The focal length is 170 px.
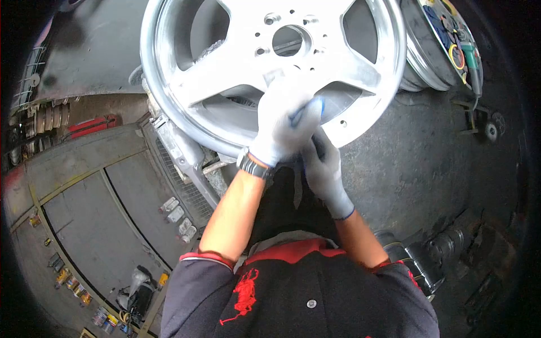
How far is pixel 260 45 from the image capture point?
26.4cm

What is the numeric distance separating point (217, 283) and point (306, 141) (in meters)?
0.25

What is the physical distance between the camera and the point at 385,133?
104.8cm

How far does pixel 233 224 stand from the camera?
0.29m

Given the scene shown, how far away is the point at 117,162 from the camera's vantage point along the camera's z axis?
0.93 m

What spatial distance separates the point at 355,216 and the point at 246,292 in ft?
0.78

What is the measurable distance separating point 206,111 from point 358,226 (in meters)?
0.39

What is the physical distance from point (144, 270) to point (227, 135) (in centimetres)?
109.7

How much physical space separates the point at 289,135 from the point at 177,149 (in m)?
0.36

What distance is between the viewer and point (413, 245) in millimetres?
1305

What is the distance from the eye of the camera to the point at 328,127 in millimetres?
402

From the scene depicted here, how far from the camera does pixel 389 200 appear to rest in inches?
47.81

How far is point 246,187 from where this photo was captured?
0.29 metres

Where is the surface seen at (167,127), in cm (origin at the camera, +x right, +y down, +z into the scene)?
(-27.4, -12.7, 41.4)

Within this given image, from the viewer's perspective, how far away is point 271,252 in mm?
312

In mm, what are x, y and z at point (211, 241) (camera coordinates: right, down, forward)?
(-103, 129, 294)

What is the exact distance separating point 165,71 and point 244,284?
14.92 inches

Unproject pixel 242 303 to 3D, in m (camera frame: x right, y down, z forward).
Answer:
(-0.031, 0.173, 0.180)
